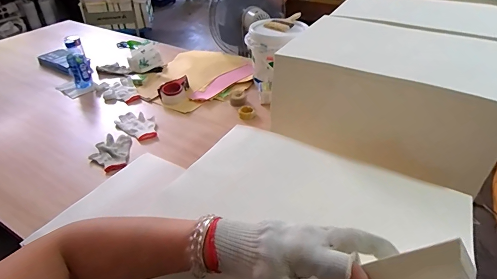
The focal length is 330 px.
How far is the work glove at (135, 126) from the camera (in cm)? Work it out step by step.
Edge pixels: (115, 125), (156, 125)
True size: about 15.2 cm
Size in the image = 156 - 115 = 41 px
Distance from the camera = focal length * true size / size in the image = 330 * 15.2 / 41 = 122.3 cm
